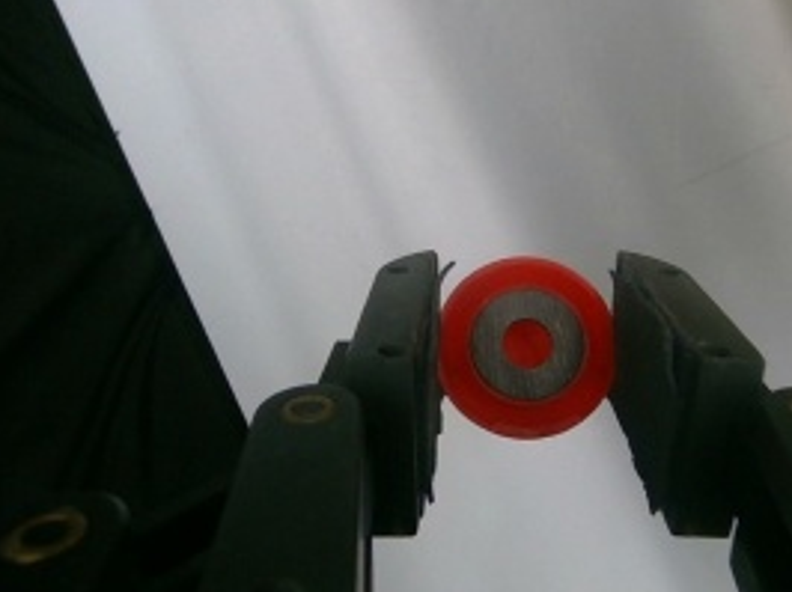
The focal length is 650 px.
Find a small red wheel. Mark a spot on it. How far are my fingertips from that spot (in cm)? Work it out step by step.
Where the fingertips would meet: pixel (526, 329), depth ≈ 11.2 cm
Small red wheel: pixel (525, 370), depth ≈ 9.1 cm
Ahead = object depth - fingertip depth = 9.1 - 11.2 = -2.1 cm
Right of the fingertips ≈ -0.2 cm
Down from the fingertips ≈ 0.5 cm
Distance = sqrt(ahead^2 + right^2 + down^2) = sqrt((-2.1)^2 + (-0.2)^2 + 0.5^2) = 2.2 cm
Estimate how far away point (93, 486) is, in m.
0.33
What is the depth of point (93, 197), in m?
0.34
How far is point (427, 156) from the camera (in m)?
0.28
